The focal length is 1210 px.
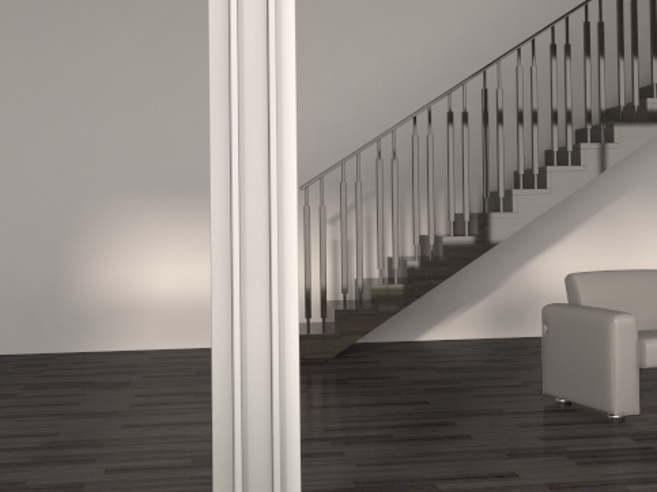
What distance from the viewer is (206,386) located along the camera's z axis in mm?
7641

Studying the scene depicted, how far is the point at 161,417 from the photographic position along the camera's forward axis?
6485mm

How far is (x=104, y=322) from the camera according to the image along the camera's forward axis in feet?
32.3

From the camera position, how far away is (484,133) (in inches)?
359

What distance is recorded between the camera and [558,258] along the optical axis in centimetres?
1021

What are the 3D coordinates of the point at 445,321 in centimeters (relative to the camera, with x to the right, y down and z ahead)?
(98, 63, 1012)

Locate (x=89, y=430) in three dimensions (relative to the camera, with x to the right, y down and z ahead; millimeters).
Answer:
(-1183, 912, 6174)

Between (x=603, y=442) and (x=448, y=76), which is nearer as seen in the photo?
(x=603, y=442)

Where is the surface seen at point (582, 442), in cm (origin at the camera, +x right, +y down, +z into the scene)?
(116, 90, 546)

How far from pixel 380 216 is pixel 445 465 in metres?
4.16

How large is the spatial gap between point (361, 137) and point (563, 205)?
6.03ft

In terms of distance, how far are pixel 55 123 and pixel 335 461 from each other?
5.41m

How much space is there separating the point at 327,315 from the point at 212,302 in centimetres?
632

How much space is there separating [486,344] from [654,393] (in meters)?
2.89

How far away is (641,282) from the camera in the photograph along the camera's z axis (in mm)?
6729

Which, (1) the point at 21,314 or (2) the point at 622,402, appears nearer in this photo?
(2) the point at 622,402

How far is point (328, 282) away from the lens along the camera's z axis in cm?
1002

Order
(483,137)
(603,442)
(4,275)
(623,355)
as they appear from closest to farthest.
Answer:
(603,442) < (623,355) < (483,137) < (4,275)

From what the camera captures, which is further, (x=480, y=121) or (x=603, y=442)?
(x=480, y=121)

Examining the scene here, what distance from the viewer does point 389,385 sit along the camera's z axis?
24.6ft

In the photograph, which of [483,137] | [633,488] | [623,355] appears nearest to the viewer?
[633,488]

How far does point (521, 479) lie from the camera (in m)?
4.75

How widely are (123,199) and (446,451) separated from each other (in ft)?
16.9
